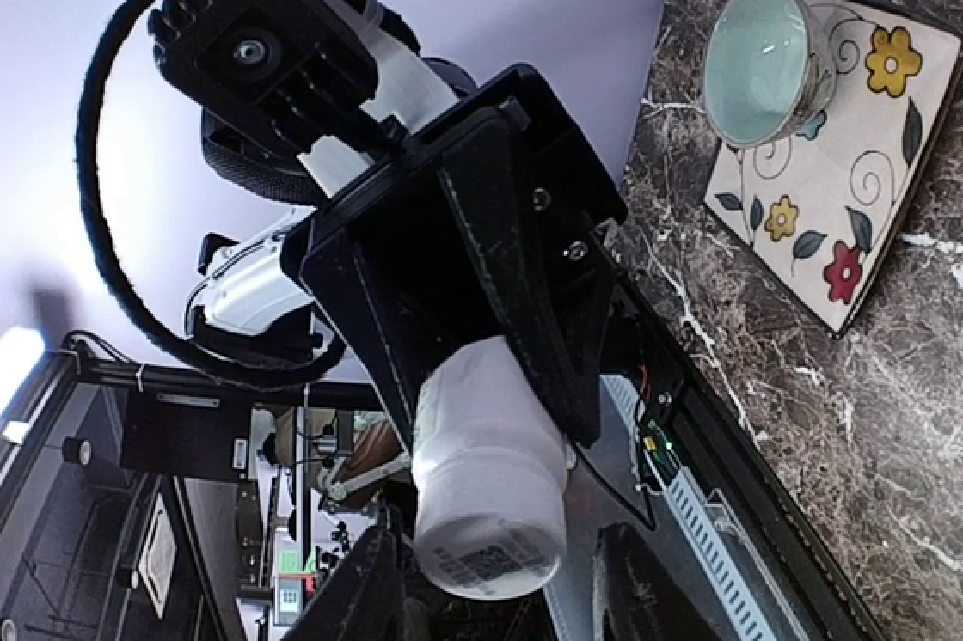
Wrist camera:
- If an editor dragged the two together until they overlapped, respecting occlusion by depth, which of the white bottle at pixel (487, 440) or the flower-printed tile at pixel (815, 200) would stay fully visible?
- The white bottle
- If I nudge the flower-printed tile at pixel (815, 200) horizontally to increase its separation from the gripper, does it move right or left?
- Right
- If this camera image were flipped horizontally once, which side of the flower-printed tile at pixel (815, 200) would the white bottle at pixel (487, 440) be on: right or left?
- Right
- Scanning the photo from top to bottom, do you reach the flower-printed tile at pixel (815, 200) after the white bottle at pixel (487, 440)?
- No
